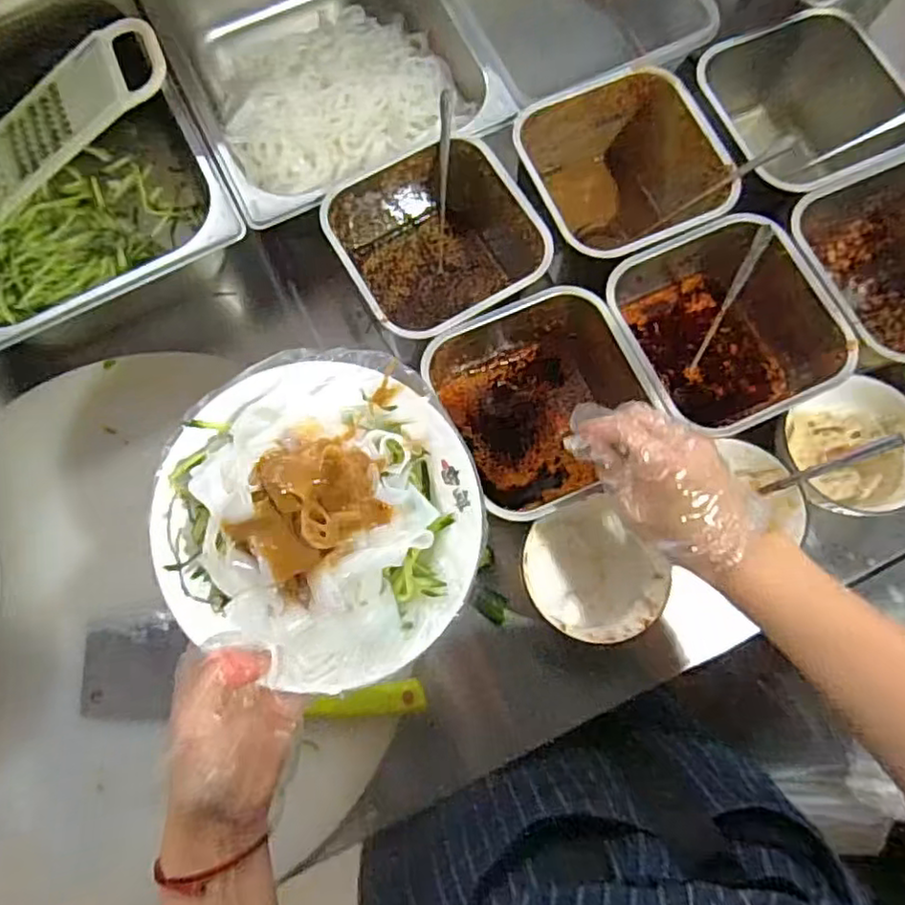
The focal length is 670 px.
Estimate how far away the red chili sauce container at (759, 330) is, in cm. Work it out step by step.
Edges: (684, 236), (782, 412)
Actual span ≈ 17.1 cm
Apparent span = √((782 - 684)² + (412 - 236)²) = 201 px
Distance from the camera = focal length × actual span / apparent span = 670 × 17.1 / 201 = 57.0 cm
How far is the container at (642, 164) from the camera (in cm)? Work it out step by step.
Edges: (542, 202), (713, 128)
Actual span ≈ 17.1 cm
Apparent span = √((713 - 542)² + (202 - 128)²) = 186 px
Distance from the camera = focal length × actual span / apparent span = 670 × 17.1 / 186 = 61.6 cm
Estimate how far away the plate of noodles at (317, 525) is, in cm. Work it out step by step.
Edges: (317, 354), (317, 696)
Actual span ≈ 19.4 cm
Apparent span = 696 - 354 = 342 px
Distance from the camera = focal length × actual span / apparent span = 670 × 19.4 / 342 = 38.0 cm
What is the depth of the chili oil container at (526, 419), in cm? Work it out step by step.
Edges: (500, 308), (591, 489)
Actual span ≈ 17.1 cm
Apparent span = √((591 - 500)² + (489 - 308)²) = 203 px
Distance from the camera = focal length × actual span / apparent span = 670 × 17.1 / 203 = 56.4 cm
